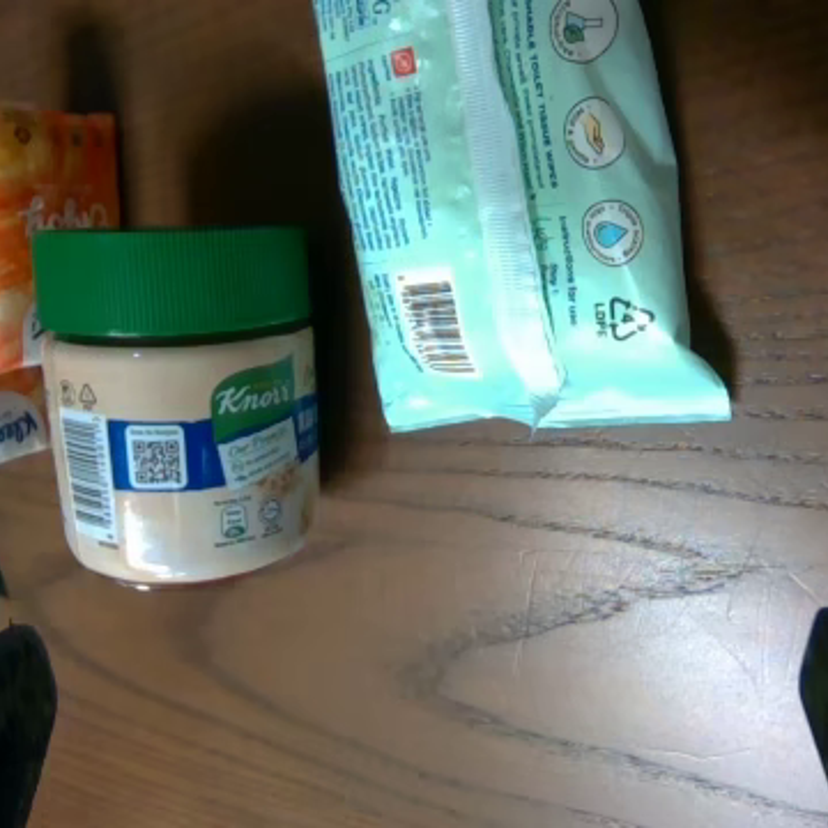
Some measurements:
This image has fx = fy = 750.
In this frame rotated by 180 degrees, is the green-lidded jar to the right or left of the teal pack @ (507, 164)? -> right
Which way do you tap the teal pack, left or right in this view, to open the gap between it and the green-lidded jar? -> right
